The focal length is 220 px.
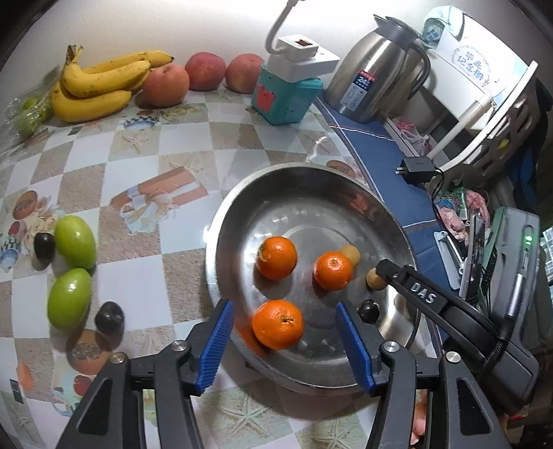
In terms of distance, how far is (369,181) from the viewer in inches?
13.11

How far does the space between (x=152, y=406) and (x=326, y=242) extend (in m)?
0.239

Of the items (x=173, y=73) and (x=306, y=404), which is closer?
(x=306, y=404)

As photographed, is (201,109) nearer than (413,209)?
Yes

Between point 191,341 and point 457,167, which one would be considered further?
point 457,167

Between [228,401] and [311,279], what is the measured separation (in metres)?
0.140

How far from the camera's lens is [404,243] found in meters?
0.244

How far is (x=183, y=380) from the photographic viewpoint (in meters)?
0.058

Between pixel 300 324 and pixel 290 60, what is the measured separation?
288 mm

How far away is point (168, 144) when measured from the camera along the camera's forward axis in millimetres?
239

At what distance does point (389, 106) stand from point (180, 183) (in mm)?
611

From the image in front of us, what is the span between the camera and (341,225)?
262 mm

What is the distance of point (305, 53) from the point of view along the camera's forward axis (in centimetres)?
21.6

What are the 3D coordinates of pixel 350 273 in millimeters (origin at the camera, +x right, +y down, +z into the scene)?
(69, 45, 195)

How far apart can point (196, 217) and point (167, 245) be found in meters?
0.040

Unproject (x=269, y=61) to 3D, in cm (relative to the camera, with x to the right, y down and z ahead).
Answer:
(-1.0, -21.8, 23.7)

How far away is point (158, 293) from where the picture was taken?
0.161 metres

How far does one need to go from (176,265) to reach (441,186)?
1.729ft

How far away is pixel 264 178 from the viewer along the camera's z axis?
0.218 m

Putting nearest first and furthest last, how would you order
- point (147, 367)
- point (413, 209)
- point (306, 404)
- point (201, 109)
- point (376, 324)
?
point (147, 367) → point (306, 404) → point (376, 324) → point (201, 109) → point (413, 209)

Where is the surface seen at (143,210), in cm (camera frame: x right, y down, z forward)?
(-13.1, -1.6, 19.1)

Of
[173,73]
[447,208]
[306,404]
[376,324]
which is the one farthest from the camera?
[447,208]

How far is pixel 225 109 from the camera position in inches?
12.18
